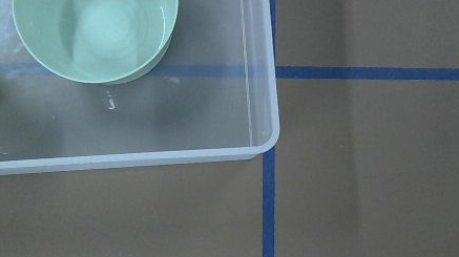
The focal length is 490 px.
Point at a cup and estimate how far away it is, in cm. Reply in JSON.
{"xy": [95, 9], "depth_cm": 39.3}
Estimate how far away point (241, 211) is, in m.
0.39
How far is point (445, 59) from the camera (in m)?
0.40
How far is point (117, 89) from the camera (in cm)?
39.4
